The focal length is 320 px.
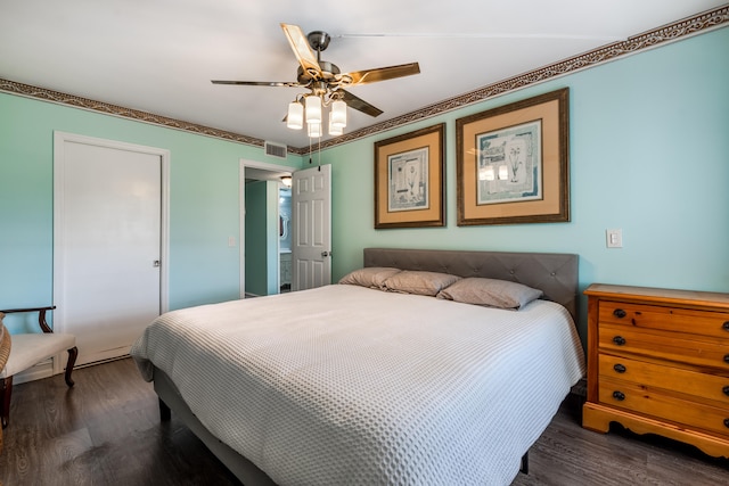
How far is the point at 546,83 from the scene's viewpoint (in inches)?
97.0

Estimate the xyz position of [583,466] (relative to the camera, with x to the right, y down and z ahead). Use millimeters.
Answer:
(1120, 1140, 1639)

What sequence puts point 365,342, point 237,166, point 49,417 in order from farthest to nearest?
point 237,166 > point 49,417 > point 365,342

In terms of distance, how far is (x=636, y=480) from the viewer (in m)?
1.54

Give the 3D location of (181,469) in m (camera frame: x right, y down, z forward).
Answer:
(-0.94, 1.16, 1.64)

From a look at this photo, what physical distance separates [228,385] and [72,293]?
2656 millimetres

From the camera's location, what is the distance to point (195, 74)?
2.46m

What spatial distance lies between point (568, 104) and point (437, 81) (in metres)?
0.98

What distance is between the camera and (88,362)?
2.99 meters

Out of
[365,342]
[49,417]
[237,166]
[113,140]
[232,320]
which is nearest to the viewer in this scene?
[365,342]

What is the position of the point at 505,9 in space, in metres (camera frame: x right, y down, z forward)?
(0.78, -1.29, 1.78)

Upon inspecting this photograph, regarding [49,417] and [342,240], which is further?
[342,240]

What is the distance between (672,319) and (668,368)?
0.27 m

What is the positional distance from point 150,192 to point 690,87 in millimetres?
4407

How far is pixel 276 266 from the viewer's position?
5887 mm

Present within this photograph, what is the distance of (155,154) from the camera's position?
10.9 feet

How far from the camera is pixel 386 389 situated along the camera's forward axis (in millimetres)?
993

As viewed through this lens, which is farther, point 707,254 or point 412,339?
point 707,254

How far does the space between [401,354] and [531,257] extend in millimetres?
1660

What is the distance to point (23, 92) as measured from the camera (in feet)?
8.64

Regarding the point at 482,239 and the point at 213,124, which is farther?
the point at 213,124

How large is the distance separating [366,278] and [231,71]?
79.5 inches

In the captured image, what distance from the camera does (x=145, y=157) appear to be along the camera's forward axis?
3.28m
